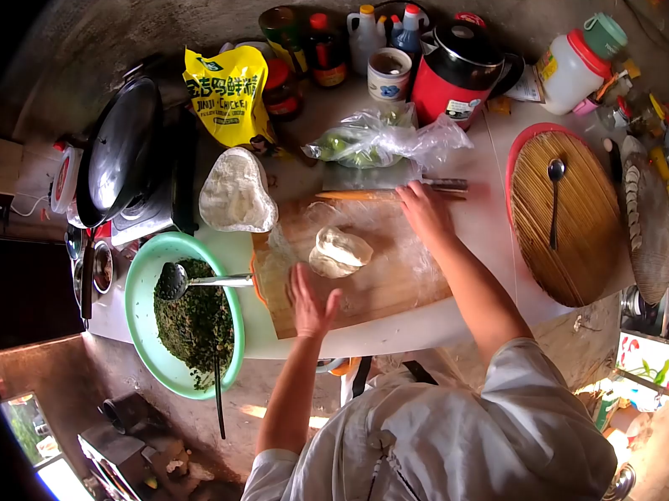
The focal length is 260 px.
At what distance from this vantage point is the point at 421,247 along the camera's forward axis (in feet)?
1.65

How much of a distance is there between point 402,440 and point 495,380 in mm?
118

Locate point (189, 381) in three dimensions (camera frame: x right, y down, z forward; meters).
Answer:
(-0.360, 0.316, 0.495)

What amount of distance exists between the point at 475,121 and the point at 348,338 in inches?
23.76

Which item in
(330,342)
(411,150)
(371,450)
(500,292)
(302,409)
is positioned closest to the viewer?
(371,450)

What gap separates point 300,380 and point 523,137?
0.61 metres

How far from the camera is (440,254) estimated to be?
1.291ft

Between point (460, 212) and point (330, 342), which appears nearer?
point (460, 212)

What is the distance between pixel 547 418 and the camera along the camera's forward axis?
0.12 m

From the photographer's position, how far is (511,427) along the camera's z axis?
151mm

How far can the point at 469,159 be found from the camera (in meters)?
0.51

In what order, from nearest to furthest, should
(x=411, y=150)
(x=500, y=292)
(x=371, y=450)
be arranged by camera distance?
(x=371, y=450) → (x=500, y=292) → (x=411, y=150)

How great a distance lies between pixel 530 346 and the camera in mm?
217

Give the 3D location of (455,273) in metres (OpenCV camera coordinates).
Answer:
(0.182, 0.036, 0.360)

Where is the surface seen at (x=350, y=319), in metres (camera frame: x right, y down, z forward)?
(0.031, 0.139, 0.508)

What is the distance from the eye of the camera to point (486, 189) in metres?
0.50

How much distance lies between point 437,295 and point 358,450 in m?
0.36

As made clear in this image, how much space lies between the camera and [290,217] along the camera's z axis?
53.8 cm

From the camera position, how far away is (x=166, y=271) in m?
0.56

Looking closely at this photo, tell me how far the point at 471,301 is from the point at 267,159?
0.51 meters

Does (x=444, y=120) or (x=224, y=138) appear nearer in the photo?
(x=444, y=120)

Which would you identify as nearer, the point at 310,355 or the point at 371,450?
the point at 371,450

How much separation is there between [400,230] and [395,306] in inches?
6.04
